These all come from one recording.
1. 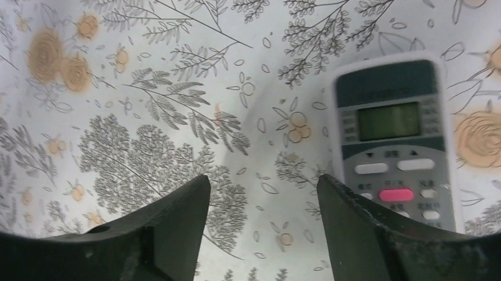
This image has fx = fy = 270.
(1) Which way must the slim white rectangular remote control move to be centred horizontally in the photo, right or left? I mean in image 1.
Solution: Left
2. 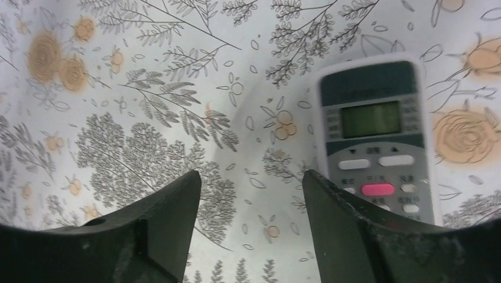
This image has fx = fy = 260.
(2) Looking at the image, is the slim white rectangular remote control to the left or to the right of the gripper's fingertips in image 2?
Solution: Right
